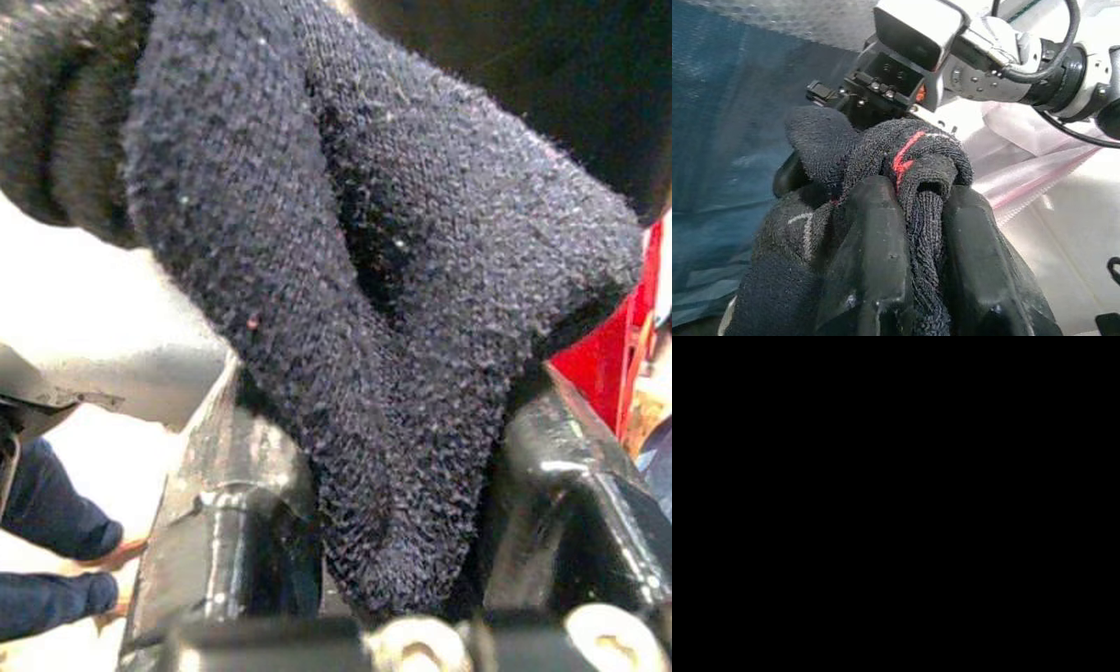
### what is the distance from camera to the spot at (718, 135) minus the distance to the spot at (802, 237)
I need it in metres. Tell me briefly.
It's 0.170 metres deeper.

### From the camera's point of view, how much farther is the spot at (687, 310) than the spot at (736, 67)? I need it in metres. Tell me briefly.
About 0.277 metres further away.

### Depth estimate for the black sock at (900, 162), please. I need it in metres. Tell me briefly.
The black sock at (900, 162) sits about 0.093 metres away.

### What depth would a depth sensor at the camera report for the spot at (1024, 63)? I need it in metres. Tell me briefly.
Depth: 0.232 metres.

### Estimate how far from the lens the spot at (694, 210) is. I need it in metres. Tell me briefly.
Approximately 0.336 metres.

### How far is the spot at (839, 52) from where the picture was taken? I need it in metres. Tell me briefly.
0.301 metres.

